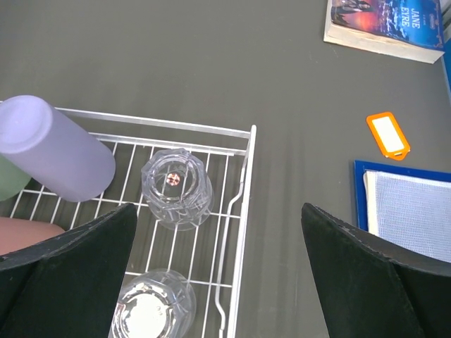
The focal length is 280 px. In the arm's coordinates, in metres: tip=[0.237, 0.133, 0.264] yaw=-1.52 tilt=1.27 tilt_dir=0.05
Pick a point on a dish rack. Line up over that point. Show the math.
Dish rack: at (206, 253)
Spot straight below the gripper: (217, 256)
Error right in the picture ≈ -0.015 m
Error up in the picture ≈ 0.005 m
Picture right, in the arm's axes = (cos(yaw), sin(yaw)) = (cos(-1.52), sin(-1.52)) = (0.051, -0.999)
Picture up, in the arm's axes = (-sin(yaw), cos(yaw)) = (0.999, 0.051)
Move = error right × picture right + error up × picture up = -0.015 × (0.051, -0.999) + 0.005 × (0.999, 0.051) = (0.004, 0.015) m
New position = tip + move = (0.237, 0.133) + (0.004, 0.015) = (0.241, 0.148) m
Distance to move = √(0.004² + 0.015²) = 0.016 m
Lined up already (within 0.02 m)? 0.016 < 0.02, so yes
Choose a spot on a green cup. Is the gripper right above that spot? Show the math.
Green cup: at (15, 179)
Spot straight below the gripper: (217, 256)
Error right in the picture ≈ -0.267 m
Error up in the picture ≈ 0.091 m
Picture right, in the arm's axes = (cos(yaw), sin(yaw)) = (cos(-1.52), sin(-1.52)) = (0.051, -0.999)
Picture up, in the arm's axes = (-sin(yaw), cos(yaw)) = (0.999, 0.051)
Move = error right × picture right + error up × picture up = -0.267 × (0.051, -0.999) + 0.091 × (0.999, 0.051) = (0.077, 0.271) m
New position = tip + move = (0.237, 0.133) + (0.077, 0.271) = (0.314, 0.404) m
Distance to move = √(0.077² + 0.271²) = 0.282 m
Lined up (within 0.02 m)? 0.282 ≥ 0.02, so no
